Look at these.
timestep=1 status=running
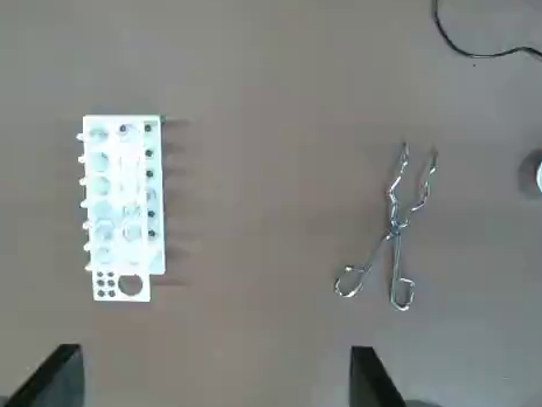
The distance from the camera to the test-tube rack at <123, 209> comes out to 523 millimetres.
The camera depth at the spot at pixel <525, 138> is 615 millimetres.
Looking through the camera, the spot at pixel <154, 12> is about 568 millimetres away.
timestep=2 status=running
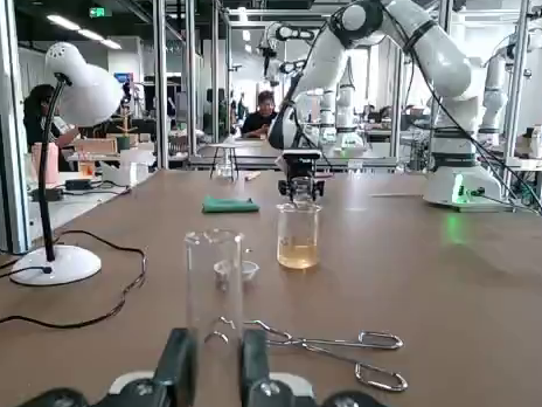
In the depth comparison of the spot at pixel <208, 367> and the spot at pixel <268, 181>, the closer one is the spot at pixel <208, 367>.
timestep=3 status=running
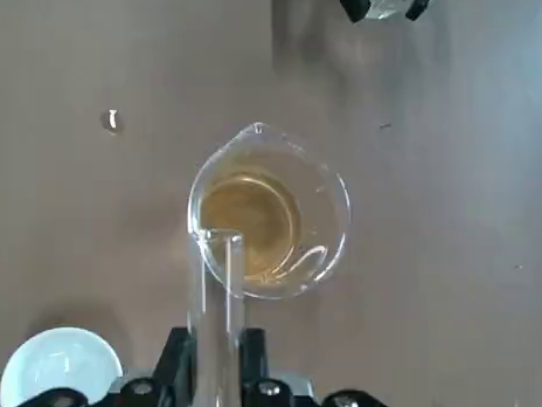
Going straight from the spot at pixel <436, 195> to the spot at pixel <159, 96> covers 214 millimetres.
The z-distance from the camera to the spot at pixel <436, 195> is 345 millimetres.
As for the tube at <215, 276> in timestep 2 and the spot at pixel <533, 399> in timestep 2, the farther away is the spot at pixel <533, 399> in timestep 2.
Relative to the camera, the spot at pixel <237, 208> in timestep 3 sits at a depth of 295 millimetres.
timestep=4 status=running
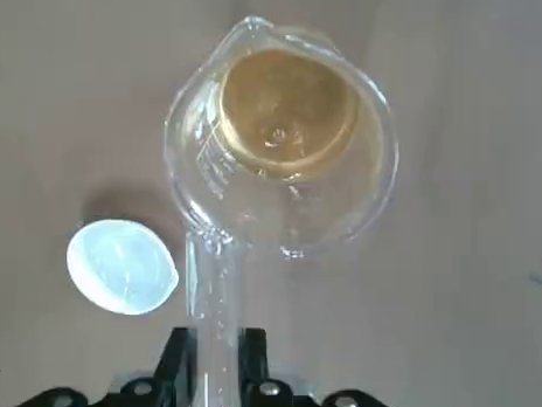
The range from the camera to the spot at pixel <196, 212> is 258 millimetres.
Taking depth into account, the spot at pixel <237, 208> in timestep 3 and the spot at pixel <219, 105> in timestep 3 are 76 millimetres apart.
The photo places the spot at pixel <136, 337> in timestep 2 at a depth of 516 millimetres.
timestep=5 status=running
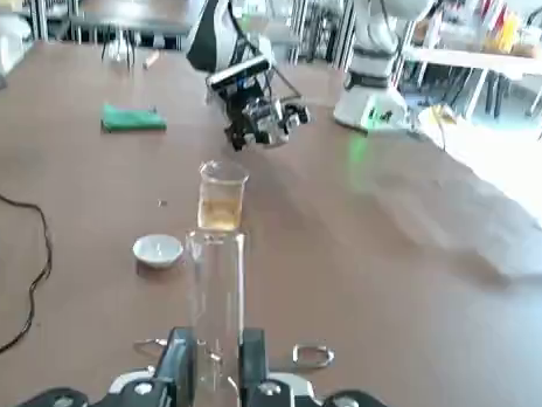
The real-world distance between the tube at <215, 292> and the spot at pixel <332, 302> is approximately 509 millimetres.
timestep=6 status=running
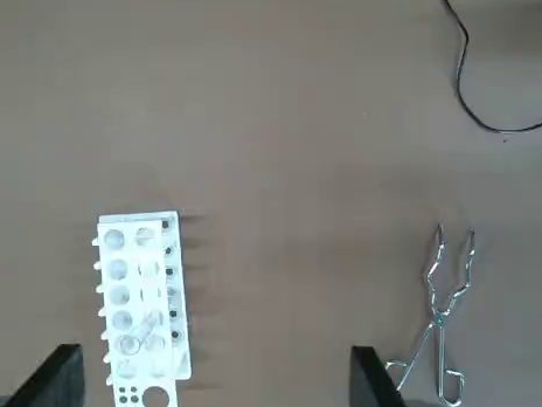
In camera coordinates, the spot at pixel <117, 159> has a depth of 566 millimetres.
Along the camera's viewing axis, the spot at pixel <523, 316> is 590 millimetres out.
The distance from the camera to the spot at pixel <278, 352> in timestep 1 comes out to 674 millimetres.
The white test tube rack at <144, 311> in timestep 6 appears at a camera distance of 486 millimetres.
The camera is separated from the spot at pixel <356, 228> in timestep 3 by 327 millimetres.
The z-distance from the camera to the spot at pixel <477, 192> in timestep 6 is 574 millimetres.
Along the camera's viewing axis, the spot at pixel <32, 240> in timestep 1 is 628 millimetres out.
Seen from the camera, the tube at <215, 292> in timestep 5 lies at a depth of 139 millimetres.
